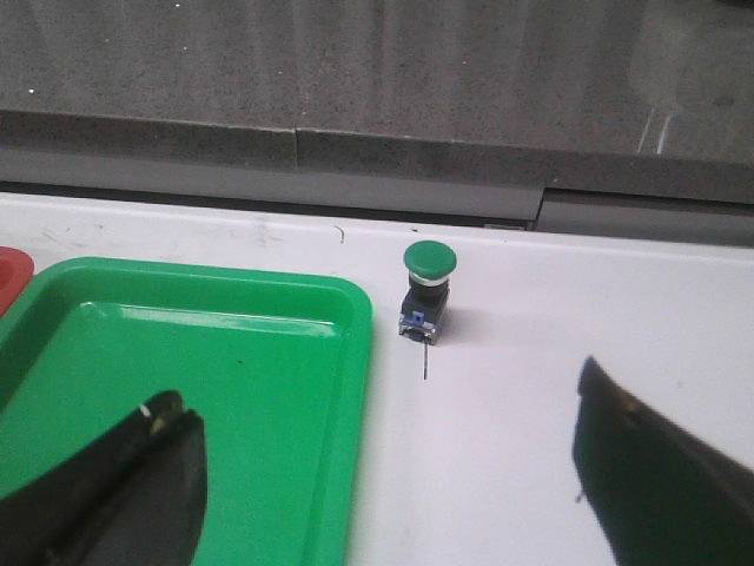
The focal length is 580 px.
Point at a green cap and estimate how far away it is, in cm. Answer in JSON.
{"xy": [430, 260], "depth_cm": 40.9}
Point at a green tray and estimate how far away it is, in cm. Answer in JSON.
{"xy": [263, 350], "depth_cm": 43.6}
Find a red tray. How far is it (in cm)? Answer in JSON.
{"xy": [21, 262], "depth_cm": 45.9}
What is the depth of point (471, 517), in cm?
34.6
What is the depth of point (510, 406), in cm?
40.7
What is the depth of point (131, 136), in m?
0.523
